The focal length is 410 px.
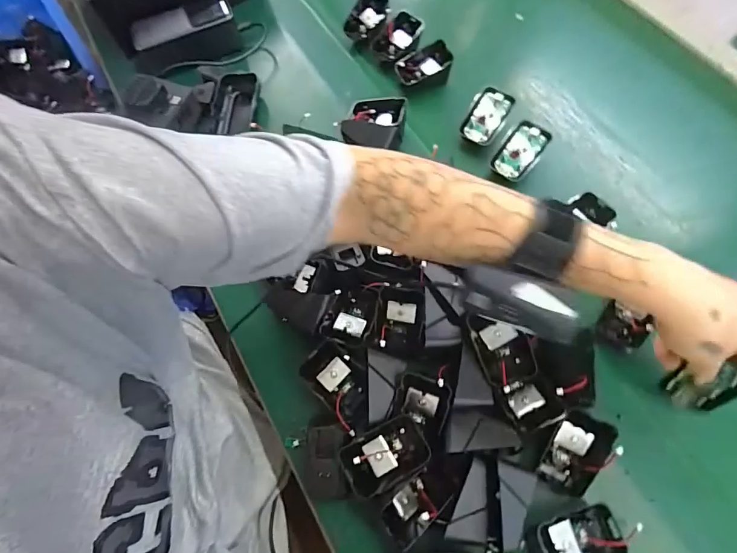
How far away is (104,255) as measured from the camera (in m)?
0.191

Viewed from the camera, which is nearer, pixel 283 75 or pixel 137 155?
pixel 137 155

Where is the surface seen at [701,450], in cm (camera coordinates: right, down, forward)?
(43.7, 22.9, 54.0)

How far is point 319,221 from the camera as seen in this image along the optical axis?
0.863 feet

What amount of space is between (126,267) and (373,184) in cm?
15.0

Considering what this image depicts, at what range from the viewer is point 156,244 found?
21.0cm

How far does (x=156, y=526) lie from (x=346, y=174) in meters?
0.259

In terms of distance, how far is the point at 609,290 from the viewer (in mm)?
265

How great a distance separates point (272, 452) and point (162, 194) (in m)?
0.332

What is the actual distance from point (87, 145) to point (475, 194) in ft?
0.698

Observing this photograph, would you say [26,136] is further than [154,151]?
No

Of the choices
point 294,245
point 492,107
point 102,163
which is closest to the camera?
point 102,163

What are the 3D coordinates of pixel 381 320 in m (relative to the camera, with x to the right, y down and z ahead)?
(0.012, 0.042, 0.395)

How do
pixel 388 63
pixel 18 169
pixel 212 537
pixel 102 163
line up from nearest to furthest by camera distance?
1. pixel 18 169
2. pixel 102 163
3. pixel 212 537
4. pixel 388 63

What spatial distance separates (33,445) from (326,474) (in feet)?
0.704

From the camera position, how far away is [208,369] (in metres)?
0.458

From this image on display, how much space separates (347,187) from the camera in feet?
0.881

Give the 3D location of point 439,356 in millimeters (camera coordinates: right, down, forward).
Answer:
(64, 72, 370)

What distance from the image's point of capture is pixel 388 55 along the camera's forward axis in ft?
1.821

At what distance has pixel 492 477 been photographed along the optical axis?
0.336 meters

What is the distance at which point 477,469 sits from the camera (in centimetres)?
32.6

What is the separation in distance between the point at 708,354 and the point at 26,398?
39.2cm

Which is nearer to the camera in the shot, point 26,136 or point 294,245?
point 26,136
